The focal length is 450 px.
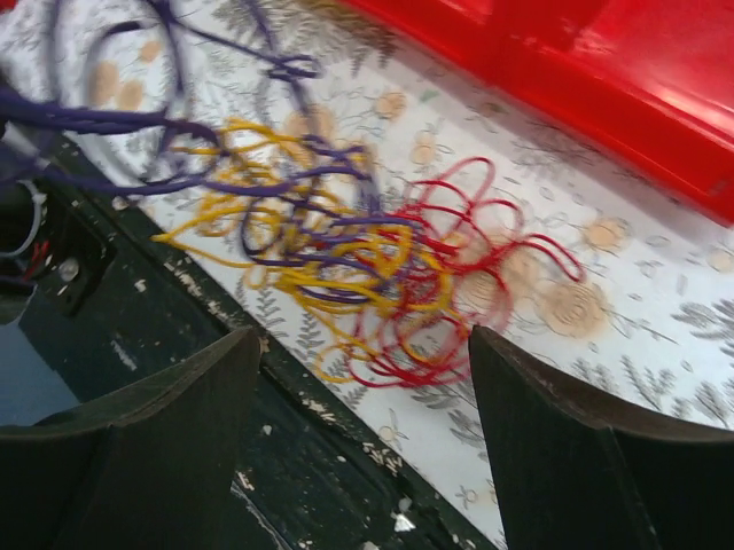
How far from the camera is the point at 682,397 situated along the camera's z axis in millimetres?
195

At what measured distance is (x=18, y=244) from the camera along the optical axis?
1.199 ft

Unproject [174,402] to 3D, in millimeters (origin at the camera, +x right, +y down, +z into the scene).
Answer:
(-37, 24, 86)

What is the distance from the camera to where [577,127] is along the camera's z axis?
0.640 ft

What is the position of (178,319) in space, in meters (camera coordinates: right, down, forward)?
(-0.134, 0.028, 0.317)

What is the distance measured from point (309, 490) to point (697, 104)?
28.1 centimetres

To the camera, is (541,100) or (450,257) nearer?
(541,100)

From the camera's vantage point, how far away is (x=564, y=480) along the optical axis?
79mm

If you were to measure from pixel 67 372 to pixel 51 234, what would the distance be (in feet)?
0.380

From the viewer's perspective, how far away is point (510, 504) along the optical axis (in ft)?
0.356

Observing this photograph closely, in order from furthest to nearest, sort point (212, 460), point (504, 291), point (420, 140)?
point (420, 140) → point (504, 291) → point (212, 460)

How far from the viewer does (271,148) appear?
29.7cm

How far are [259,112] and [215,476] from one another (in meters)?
0.256

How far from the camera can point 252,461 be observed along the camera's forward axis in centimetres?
27.8

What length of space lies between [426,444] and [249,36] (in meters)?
0.294

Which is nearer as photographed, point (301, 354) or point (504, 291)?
point (504, 291)

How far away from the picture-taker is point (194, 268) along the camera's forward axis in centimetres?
31.9

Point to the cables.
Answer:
[367,258]
